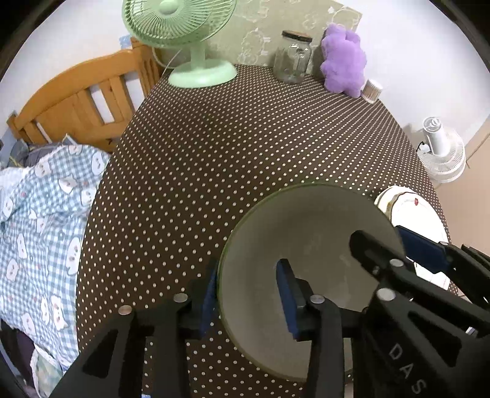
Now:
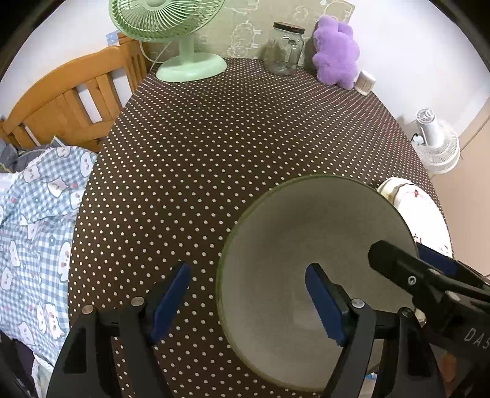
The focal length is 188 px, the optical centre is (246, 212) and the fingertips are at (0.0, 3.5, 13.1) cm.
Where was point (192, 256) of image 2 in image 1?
[197, 254]
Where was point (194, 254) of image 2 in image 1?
[200, 252]
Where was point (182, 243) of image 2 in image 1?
[189, 241]
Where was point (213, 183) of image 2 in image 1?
[220, 187]
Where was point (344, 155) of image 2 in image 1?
[347, 164]
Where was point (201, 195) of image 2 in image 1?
[208, 198]
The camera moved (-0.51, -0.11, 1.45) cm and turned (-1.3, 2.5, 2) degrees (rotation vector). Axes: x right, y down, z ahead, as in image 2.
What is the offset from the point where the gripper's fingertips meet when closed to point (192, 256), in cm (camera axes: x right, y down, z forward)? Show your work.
Match in image 1: (197, 254)
Lens distortion: small
Without the rotation = (197, 254) rotated by (1.3, -2.5, -2) degrees = (190, 252)
Parallax in y = 252 - 256 = -4 px, too small to triangulate
Estimated depth ~ 17.8 cm
Right of the camera ~ -5.4 cm
Down from the camera ~ 4.3 cm
From the fingertips = (right, down, depth) - fingertips = (-5.4, 4.3, 17.8) - (0.0, 3.5, 13.1) = (-5.4, 0.8, 4.7) cm
Between the fingers? no
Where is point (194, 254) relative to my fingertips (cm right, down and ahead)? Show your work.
Match in image 1: (200, 252)
Lens distortion: small
Without the rotation = (200, 252) rotated by (1.3, -2.5, -2) degrees = (193, 250)
Parallax in y = 250 - 254 = -4 px, too small to triangulate
Estimated depth ~ 17.9 cm
Right of the camera ~ -5.2 cm
Down from the camera ~ 4.2 cm
From the fingertips = (right, down, depth) - fingertips = (-5.2, 4.2, 17.9) - (0.0, 3.5, 13.1) = (-5.2, 0.7, 4.8) cm
Between the fingers? no
